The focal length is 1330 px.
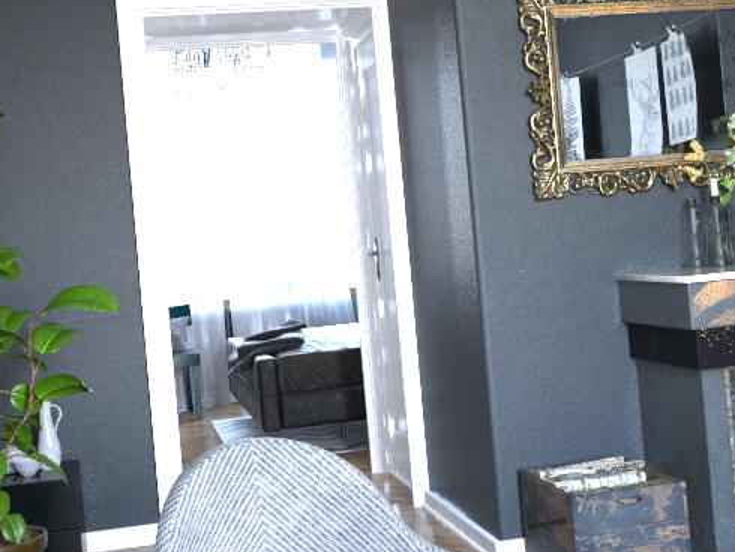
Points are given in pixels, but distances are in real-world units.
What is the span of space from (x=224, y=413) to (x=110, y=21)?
184 inches

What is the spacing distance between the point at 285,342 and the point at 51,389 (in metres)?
3.41

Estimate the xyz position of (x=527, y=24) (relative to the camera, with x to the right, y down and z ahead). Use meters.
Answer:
(0.56, -0.88, 4.64)

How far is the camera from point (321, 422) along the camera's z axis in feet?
24.5

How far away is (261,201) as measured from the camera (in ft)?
33.5

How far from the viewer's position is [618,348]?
15.6 feet

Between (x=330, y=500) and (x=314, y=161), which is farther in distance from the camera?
(x=314, y=161)

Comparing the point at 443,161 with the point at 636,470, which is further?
the point at 443,161

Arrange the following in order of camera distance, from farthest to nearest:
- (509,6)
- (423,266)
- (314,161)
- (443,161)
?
1. (314,161)
2. (423,266)
3. (443,161)
4. (509,6)

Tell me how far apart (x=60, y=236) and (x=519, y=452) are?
2.12m

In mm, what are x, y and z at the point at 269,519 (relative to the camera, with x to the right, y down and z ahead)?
(-185, 462, 2552)

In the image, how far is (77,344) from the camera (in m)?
5.52

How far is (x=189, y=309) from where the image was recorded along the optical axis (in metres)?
10.0

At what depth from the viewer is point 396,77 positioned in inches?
222

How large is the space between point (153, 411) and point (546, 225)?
74.1 inches

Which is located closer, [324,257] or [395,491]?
[395,491]

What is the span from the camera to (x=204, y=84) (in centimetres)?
1013

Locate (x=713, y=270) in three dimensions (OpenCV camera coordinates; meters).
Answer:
(1.15, -0.02, 4.36)

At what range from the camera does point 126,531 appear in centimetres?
554

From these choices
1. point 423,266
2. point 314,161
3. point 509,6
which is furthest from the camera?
point 314,161

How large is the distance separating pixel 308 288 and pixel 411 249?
461cm

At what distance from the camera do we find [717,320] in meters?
4.18

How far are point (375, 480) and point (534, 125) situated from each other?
96.7 inches
